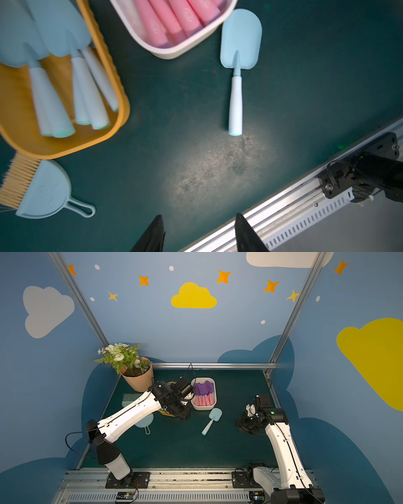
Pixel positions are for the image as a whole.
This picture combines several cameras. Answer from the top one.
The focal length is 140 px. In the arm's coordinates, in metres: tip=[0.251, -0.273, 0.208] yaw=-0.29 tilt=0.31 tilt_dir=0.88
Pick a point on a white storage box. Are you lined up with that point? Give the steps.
White storage box: pixel (174, 51)
Going straight down, the gripper lands at: (187, 141)
Error right in the image ~ -0.018 m
Error up in the image ~ 0.137 m
Image right, in the arm's axes = (cos(yaw), sin(yaw)) = (cos(-0.29), sin(-0.29)) = (0.958, -0.286)
Image up, in the arm's axes = (-sin(yaw), cos(yaw)) = (0.286, 0.958)
Move = error right * image right + error up * image up = -0.018 * (0.958, -0.286) + 0.137 * (0.286, 0.958) = (0.022, 0.136) m
Goal = tip + move = (0.251, -0.273) + (0.022, 0.136) = (0.273, -0.137) m
Length of the move = sqrt(0.022**2 + 0.136**2) = 0.138 m
Lined up (within 0.02 m)? 0.138 >= 0.02, so no
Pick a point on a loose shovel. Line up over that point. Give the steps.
Loose shovel: pixel (238, 65)
Going straight down, the gripper lands at: (187, 141)
Error right in the image ~ 0.095 m
Error up in the image ~ 0.135 m
Image right, in the arm's axes = (cos(yaw), sin(yaw)) = (cos(-0.29), sin(-0.29)) = (0.958, -0.286)
Image up, in the arm's axes = (-sin(yaw), cos(yaw)) = (0.286, 0.958)
Move = error right * image right + error up * image up = 0.095 * (0.958, -0.286) + 0.135 * (0.286, 0.958) = (0.130, 0.102) m
Goal = tip + move = (0.251, -0.273) + (0.130, 0.102) = (0.381, -0.171) m
Length of the move = sqrt(0.130**2 + 0.102**2) = 0.165 m
Already lined up (within 0.02 m)? 0.165 >= 0.02, so no
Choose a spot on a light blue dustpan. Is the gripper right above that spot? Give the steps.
Light blue dustpan: pixel (48, 191)
Going straight down, the gripper lands at: (187, 141)
Error right in the image ~ -0.268 m
Error up in the image ~ -0.082 m
Image right, in the arm's axes = (cos(yaw), sin(yaw)) = (cos(-0.29), sin(-0.29)) = (0.958, -0.286)
Image up, in the arm's axes = (-sin(yaw), cos(yaw)) = (0.286, 0.958)
Move = error right * image right + error up * image up = -0.268 * (0.958, -0.286) + (-0.082) * (0.286, 0.958) = (-0.280, -0.002) m
Goal = tip + move = (0.251, -0.273) + (-0.280, -0.002) = (-0.029, -0.275) m
Length of the move = sqrt((-0.280)**2 + (-0.002)**2) = 0.280 m
Lined up (within 0.02 m)? 0.280 >= 0.02, so no
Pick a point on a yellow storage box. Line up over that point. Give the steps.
Yellow storage box: pixel (118, 87)
Going straight down, the gripper lands at: (187, 141)
Error right in the image ~ -0.099 m
Error up in the image ~ 0.091 m
Image right, in the arm's axes = (cos(yaw), sin(yaw)) = (cos(-0.29), sin(-0.29)) = (0.958, -0.286)
Image up, in the arm's axes = (-sin(yaw), cos(yaw)) = (0.286, 0.958)
Move = error right * image right + error up * image up = -0.099 * (0.958, -0.286) + 0.091 * (0.286, 0.958) = (-0.069, 0.115) m
Goal = tip + move = (0.251, -0.273) + (-0.069, 0.115) = (0.182, -0.158) m
Length of the move = sqrt((-0.069)**2 + 0.115**2) = 0.134 m
Already lined up (within 0.02 m)? 0.134 >= 0.02, so no
